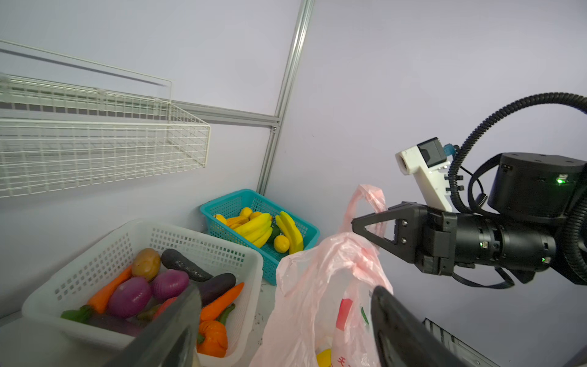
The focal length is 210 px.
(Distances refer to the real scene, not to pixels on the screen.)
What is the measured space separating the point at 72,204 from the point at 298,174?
2.074 feet

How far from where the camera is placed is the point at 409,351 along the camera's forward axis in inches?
2.61

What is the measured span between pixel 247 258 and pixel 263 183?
16.00 inches

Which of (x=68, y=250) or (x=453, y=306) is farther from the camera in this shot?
(x=453, y=306)

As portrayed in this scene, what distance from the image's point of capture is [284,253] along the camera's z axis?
0.730m

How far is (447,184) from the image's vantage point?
0.251 meters

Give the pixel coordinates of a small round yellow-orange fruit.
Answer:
(323, 357)

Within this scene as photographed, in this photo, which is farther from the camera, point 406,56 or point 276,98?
point 276,98

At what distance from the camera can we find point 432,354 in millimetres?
58

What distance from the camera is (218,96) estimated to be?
0.571 m

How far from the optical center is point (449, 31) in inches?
20.76

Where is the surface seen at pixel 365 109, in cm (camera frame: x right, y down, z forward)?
(24.8, -21.4, 66.1)

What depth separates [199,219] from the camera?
2.324 ft

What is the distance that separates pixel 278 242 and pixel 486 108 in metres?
0.679

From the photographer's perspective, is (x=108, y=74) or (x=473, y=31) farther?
(x=473, y=31)

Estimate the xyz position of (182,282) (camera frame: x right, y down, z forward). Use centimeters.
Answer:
(-24.0, 21.4, 46.6)

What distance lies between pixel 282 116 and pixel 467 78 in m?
0.559

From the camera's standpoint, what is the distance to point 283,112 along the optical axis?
2.637 feet
